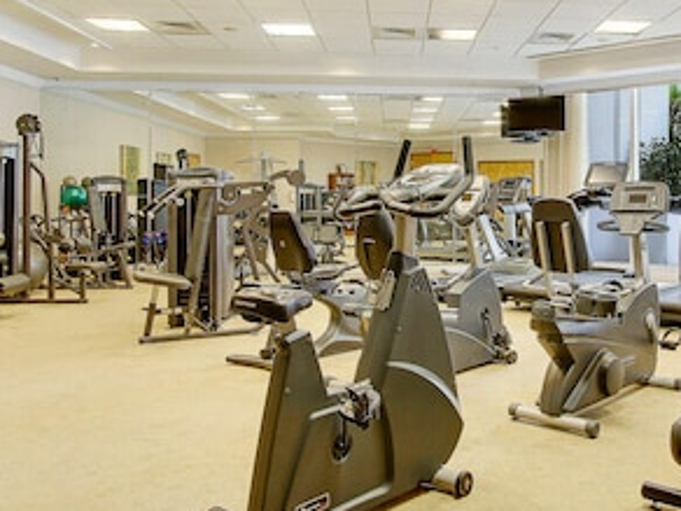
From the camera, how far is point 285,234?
16.2 feet

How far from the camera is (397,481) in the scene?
2.60 meters

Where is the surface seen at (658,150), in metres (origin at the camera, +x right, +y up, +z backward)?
(4.71, 1.54, -9.91)

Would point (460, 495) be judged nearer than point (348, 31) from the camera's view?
Yes

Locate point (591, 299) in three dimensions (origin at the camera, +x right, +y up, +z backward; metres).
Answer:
(1.32, -0.24, -3.65)

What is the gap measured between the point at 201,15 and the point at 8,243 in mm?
3088

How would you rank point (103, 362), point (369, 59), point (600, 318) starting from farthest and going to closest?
point (369, 59) → point (103, 362) → point (600, 318)

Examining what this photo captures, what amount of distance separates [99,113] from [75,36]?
3.17 metres

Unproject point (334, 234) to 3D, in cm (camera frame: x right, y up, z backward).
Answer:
(-4, 36, -1159)

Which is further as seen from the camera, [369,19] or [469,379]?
[369,19]

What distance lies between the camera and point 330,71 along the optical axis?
9.76 metres

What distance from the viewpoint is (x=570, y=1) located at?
650 cm

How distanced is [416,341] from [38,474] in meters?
1.65

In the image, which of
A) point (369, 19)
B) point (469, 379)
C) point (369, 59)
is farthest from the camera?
point (369, 59)

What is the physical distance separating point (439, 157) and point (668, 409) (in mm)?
12527

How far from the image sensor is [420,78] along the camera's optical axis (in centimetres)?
980

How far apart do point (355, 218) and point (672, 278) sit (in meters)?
6.50

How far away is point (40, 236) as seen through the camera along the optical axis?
8390 mm

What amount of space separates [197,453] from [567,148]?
8.37 metres

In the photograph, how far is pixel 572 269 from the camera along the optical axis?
15.4 ft

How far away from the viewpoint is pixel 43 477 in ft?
10.5

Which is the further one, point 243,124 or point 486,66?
point 243,124

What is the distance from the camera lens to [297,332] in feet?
7.59
